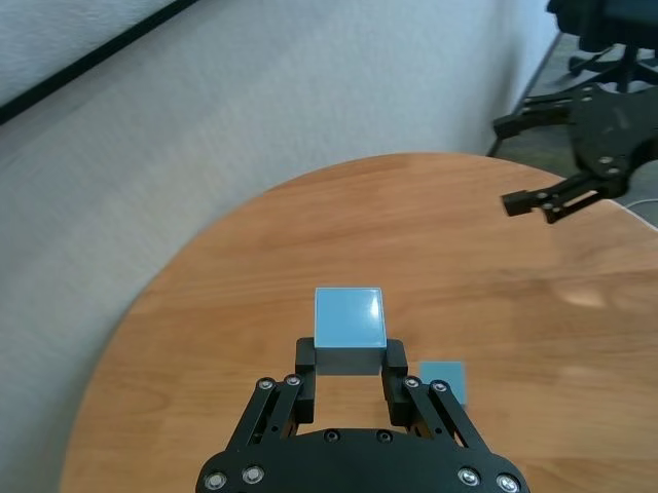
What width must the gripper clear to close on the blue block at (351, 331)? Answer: Approximately 2.9 centimetres.
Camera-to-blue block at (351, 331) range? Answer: Estimated at 16.9 centimetres.
